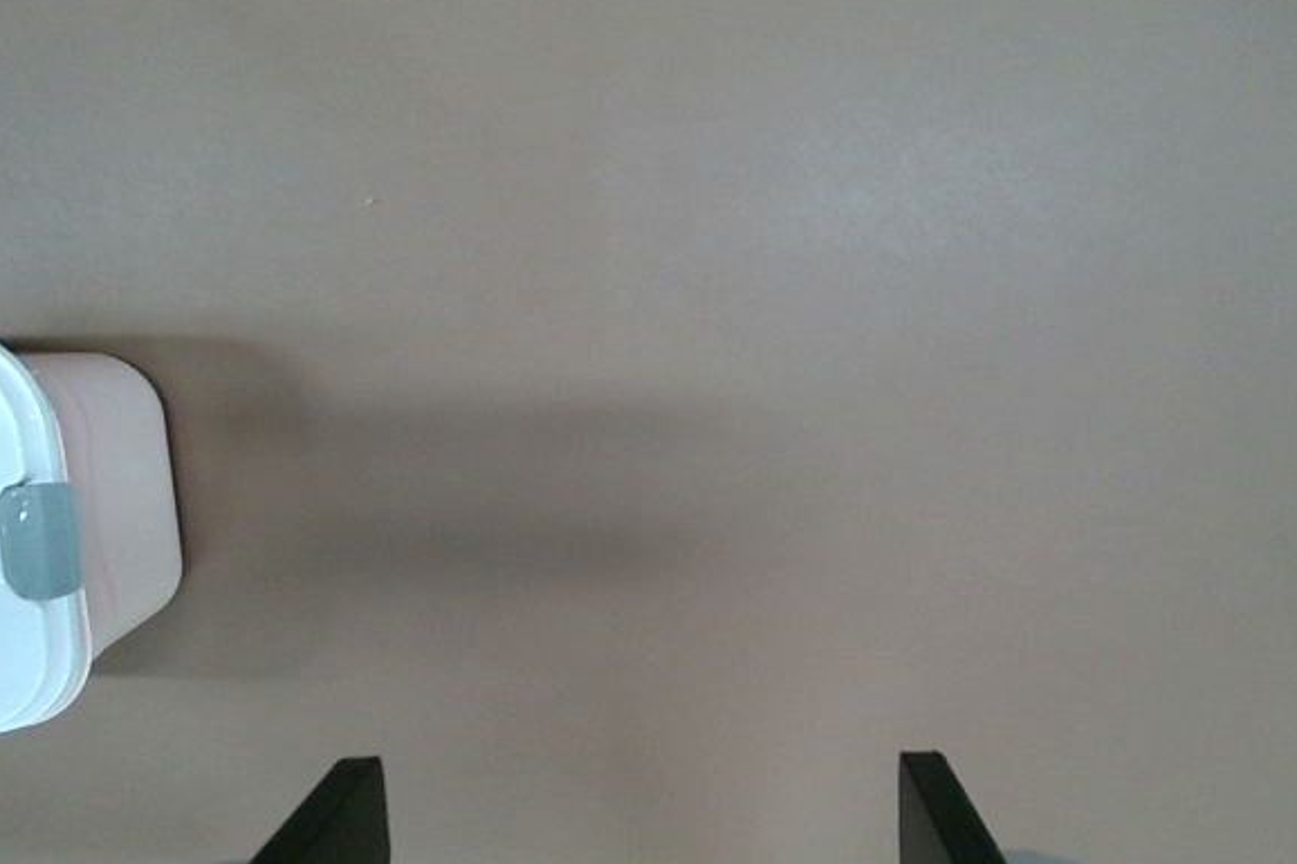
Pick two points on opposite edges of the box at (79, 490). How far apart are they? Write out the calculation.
Actual size ≈ 21.1 cm
Opposite edges: (79, 353), (79, 690)
Apparent size = 690 - 353 = 337 px
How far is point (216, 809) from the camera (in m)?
0.689
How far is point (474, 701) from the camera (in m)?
0.653
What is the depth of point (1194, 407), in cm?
57.3
